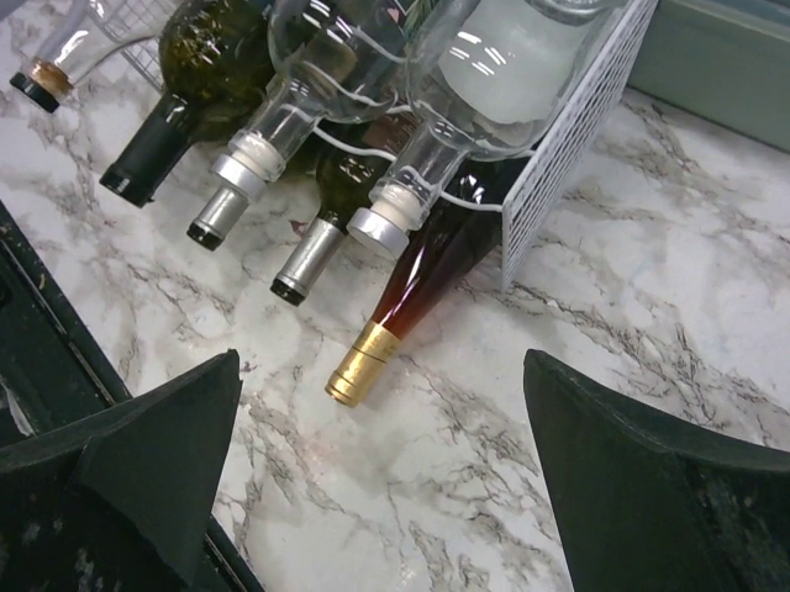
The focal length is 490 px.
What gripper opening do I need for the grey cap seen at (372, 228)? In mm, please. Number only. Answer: 18
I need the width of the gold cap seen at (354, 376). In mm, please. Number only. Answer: 29
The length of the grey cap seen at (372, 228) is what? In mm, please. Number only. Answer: 31
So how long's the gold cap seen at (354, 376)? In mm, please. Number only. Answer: 62
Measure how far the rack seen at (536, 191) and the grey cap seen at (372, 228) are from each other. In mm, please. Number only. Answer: 113
